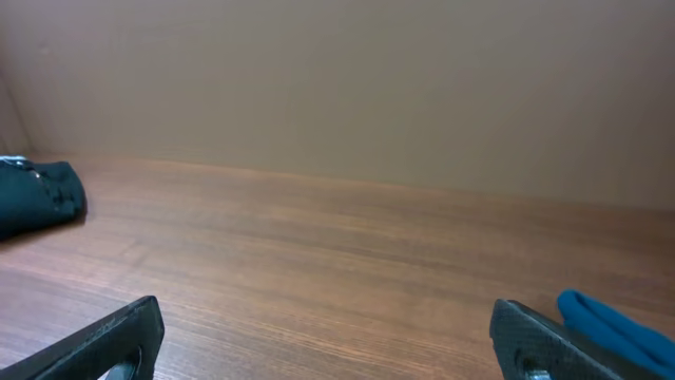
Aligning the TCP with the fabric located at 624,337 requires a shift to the right.
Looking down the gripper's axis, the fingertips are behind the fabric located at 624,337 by 14 cm.
